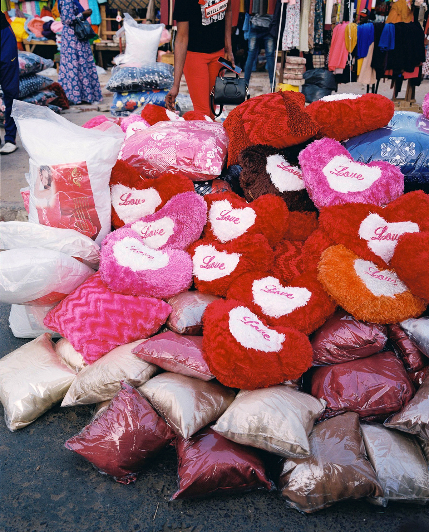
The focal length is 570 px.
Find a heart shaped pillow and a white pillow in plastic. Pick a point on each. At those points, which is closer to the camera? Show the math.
Heart shaped pillow: pixel (250, 347), depth ≈ 189.9 cm
White pillow in plastic: pixel (67, 170), depth ≈ 224.7 cm
Compare the depths: 189.9 < 224.7
Answer: heart shaped pillow
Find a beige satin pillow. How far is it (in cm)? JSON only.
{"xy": [271, 420], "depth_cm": 178.2}
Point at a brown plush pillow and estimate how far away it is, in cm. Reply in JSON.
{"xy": [330, 468], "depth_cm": 174.6}
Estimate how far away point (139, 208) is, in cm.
245.5
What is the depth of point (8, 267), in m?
2.045
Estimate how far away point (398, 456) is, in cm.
179.2
